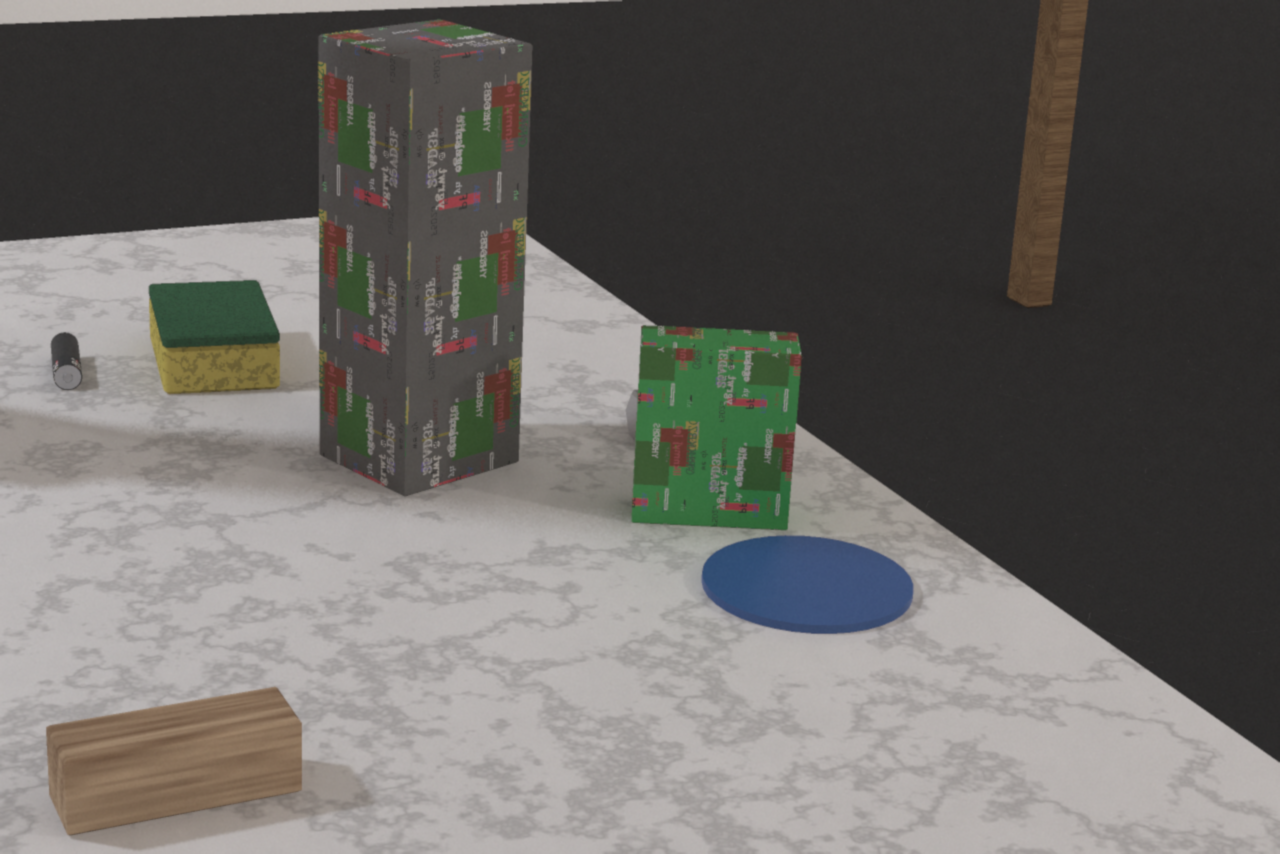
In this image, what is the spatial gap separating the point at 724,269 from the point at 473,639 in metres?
2.74

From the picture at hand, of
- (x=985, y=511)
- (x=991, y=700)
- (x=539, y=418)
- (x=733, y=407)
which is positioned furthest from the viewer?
(x=985, y=511)

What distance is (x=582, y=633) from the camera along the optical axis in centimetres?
91.0

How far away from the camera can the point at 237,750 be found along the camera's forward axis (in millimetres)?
766

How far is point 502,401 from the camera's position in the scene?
1.06m

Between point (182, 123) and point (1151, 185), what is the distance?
185.4cm

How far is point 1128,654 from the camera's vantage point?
2385 millimetres

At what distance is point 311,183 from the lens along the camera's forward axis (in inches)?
156.44

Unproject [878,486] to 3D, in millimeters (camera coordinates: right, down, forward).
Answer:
(114, 28, 1072)

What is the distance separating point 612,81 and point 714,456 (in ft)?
12.93

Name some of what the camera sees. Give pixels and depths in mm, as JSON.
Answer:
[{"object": "battery", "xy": [66, 361], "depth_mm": 1135}, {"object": "coaster", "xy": [807, 584], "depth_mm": 955}]

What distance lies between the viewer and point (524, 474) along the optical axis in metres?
1.06

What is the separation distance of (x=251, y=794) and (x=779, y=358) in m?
0.33

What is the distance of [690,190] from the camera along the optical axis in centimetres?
405.7

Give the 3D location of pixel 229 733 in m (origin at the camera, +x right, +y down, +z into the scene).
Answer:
(-0.139, 0.104, 0.763)

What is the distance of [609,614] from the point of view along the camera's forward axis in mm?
927

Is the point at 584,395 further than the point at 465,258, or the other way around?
the point at 584,395

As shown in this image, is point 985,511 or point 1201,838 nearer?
point 1201,838
